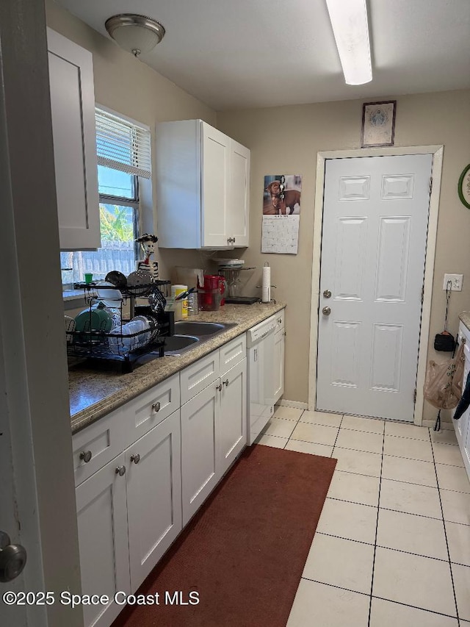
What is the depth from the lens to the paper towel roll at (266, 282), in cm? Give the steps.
Opposite edges: (266, 265), (266, 303)
Physical size across the view ≈ 31.3 cm
Size in the image = 303 - 265 = 38 px
Focal length ≈ 430 px
Distance = focal length · physical size / size in the image = 430 · 31.3 / 38 = 354.2 cm
